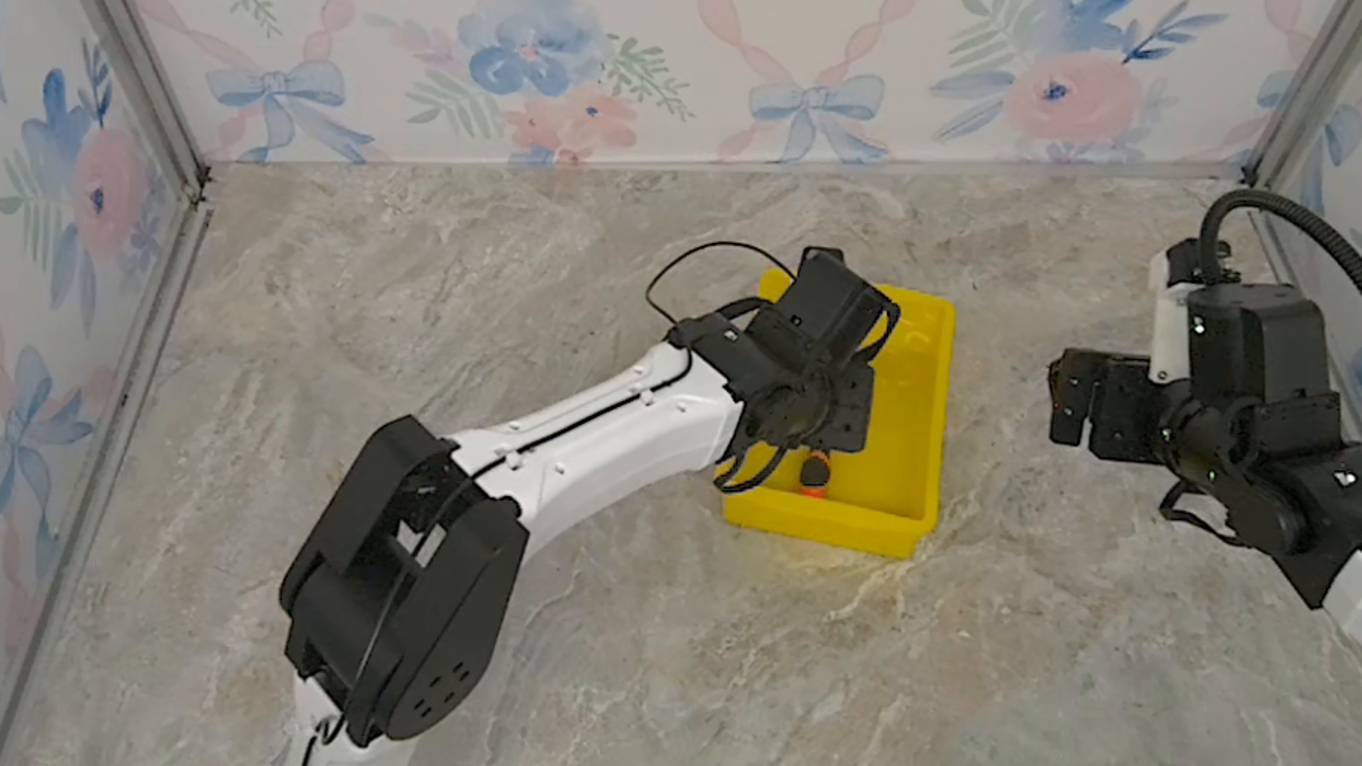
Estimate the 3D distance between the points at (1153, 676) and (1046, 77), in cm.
59.5
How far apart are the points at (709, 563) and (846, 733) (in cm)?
17.3
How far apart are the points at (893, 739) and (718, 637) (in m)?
0.153
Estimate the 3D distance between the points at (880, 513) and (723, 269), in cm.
33.8
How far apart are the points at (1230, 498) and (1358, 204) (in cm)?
67.0
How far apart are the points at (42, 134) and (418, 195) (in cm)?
35.7
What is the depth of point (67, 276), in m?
1.038
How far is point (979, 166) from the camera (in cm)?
124.0
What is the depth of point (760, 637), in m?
0.903
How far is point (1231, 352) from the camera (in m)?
0.608
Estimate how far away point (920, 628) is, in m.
0.910
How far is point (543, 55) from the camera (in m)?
1.149
